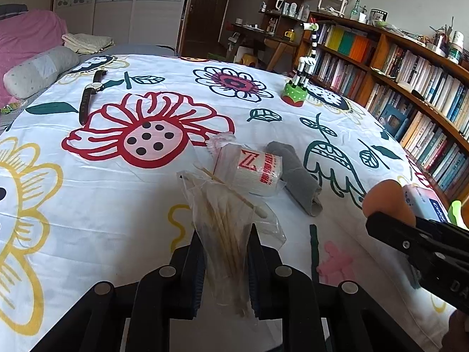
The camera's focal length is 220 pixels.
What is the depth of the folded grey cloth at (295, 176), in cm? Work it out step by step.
Physical span ~ 2.6 cm
Edge pixels: (285, 185), (306, 169)
Apparent span = sqrt((306 - 285)**2 + (185 - 169)**2) = 26 px
Depth = focal length * physical span / apparent span = 220 * 2.6 / 26 = 22.0 cm
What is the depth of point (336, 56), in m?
1.25
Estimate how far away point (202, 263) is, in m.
0.10
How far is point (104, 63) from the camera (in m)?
0.37
